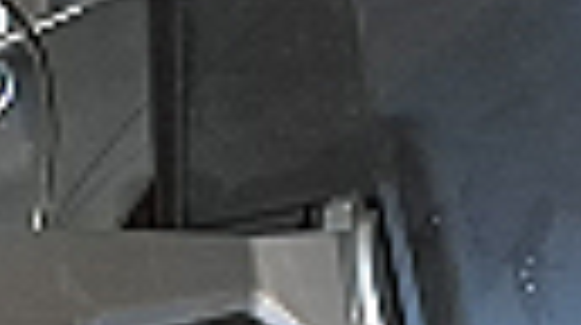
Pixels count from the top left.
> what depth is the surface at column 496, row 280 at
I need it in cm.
Its depth is about 38.3 centimeters.
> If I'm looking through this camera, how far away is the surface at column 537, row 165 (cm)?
The surface at column 537, row 165 sits about 39.2 centimeters away.
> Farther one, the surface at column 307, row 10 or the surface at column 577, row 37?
The surface at column 307, row 10 is deeper.
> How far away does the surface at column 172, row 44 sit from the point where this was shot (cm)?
About 56.3 centimeters from the camera.
